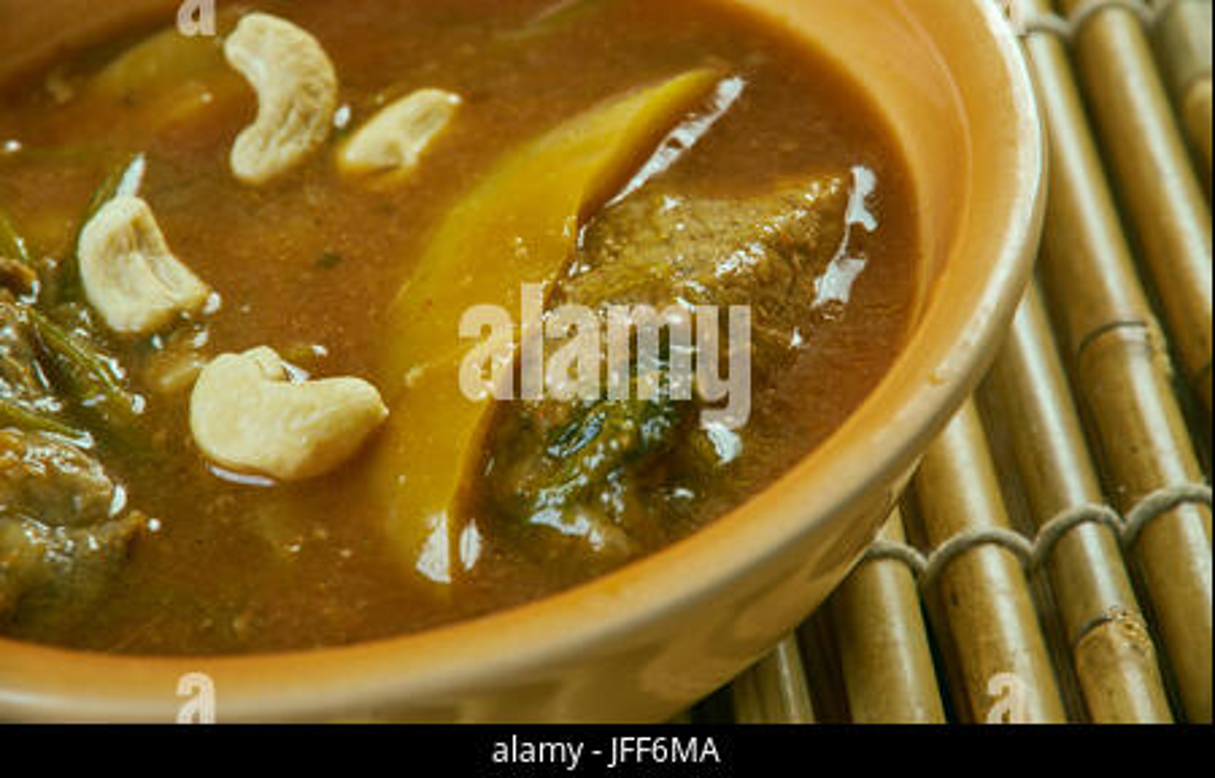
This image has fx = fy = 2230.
Now determine: the meat piece at (662, 430) or the bamboo stick at (1084, 547), which is farther from the camera?
Answer: bamboo stick
Now determine: the cashew nut at (279, 417) or the spot at (241, 125), which is farther from the camera?
Answer: spot at (241, 125)
camera to the yellow mango slice at (495, 271) distance pls
Measure in inches. Number only.
Answer: 11.0
distance the cashew nut at (279, 417) and the meat piece at (662, 430)
Measure in inches. Number only.
Answer: 1.8
